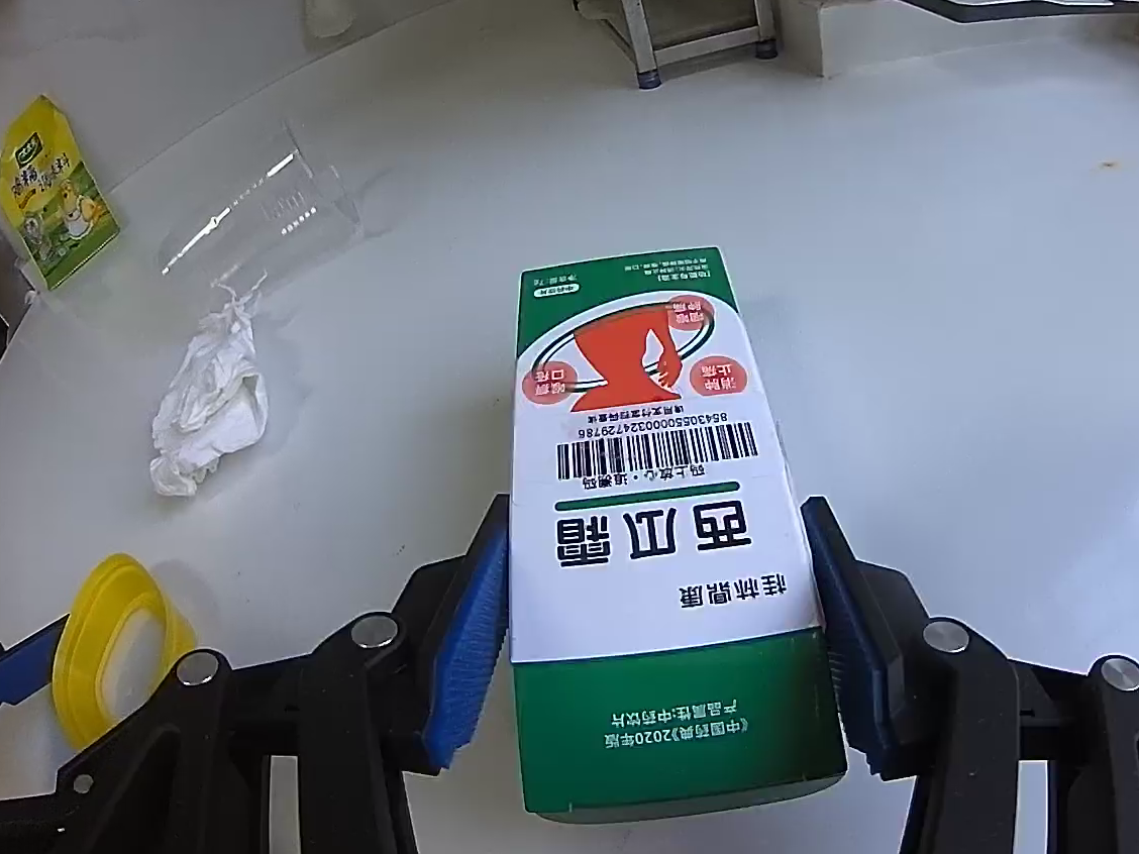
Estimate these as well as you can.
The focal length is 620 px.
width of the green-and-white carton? 50 millimeters
